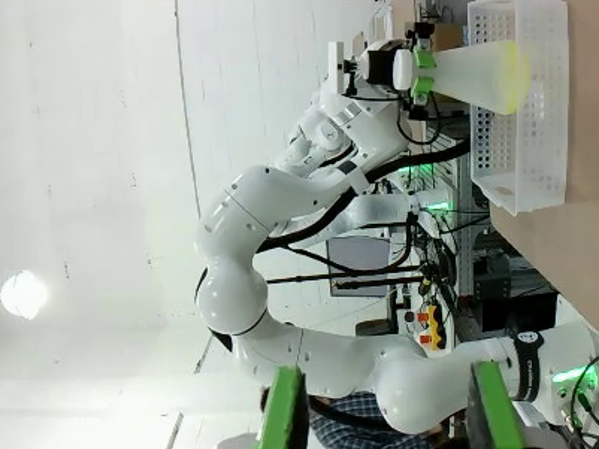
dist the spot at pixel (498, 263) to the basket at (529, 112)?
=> 150.8 centimeters
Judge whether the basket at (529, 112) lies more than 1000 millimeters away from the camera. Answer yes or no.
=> no
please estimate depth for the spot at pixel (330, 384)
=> Approximately 85.1 centimeters.
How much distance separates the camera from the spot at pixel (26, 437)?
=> Roughly 342.5 centimeters.
